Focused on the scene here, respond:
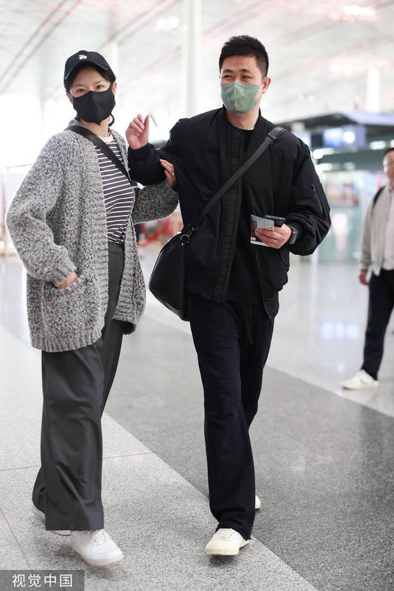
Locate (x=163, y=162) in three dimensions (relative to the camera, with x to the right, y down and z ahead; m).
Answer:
(-0.12, -0.49, 2.62)

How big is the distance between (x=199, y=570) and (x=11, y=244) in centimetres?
128

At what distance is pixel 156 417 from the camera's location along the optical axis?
14.2ft

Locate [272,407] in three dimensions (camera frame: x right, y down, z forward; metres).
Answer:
(0.50, 0.73, 4.66)

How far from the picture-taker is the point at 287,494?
3209mm

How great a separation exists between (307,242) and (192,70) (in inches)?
435

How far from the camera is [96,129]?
253cm

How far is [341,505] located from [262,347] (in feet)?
2.99

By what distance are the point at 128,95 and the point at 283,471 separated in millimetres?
24892

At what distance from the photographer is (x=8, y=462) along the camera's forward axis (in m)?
3.35

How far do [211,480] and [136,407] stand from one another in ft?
6.37

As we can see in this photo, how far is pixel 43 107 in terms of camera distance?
28.8 m

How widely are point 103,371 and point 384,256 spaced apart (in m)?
3.31

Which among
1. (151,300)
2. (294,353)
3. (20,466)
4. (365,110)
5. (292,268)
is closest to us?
(20,466)

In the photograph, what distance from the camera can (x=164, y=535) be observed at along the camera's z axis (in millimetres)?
2686

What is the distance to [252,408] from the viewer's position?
9.37 ft

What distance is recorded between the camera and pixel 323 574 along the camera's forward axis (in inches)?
97.0

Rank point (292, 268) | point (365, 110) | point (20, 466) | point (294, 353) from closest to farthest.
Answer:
point (20, 466), point (294, 353), point (292, 268), point (365, 110)

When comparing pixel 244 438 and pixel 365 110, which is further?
pixel 365 110

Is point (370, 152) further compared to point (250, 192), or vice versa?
point (370, 152)

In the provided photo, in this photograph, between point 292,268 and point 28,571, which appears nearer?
point 28,571

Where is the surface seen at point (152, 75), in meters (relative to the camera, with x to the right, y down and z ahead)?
(-1.47, -7.23, 23.28)

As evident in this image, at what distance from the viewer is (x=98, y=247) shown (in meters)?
2.39
